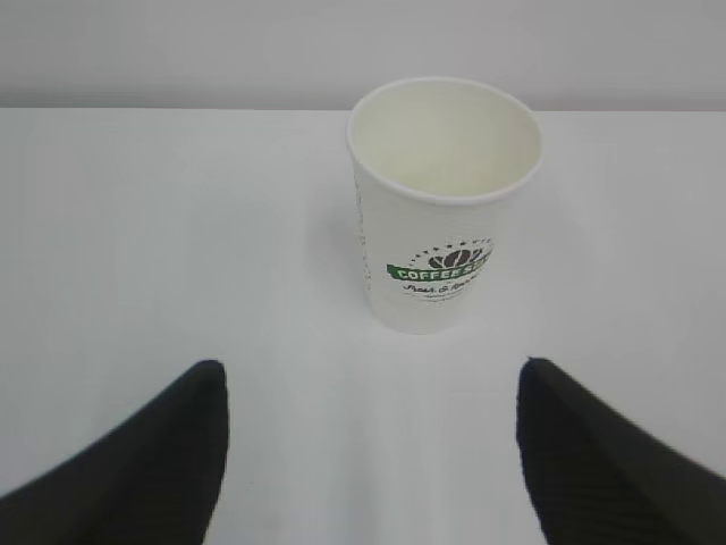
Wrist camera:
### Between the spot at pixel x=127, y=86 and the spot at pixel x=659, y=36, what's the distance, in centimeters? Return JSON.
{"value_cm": 44.4}

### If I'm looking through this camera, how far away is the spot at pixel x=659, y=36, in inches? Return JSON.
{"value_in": 18.3}

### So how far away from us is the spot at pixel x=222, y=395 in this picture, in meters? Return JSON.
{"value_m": 0.115}

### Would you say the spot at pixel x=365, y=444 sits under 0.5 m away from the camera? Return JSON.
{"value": true}

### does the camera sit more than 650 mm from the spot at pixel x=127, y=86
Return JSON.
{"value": false}

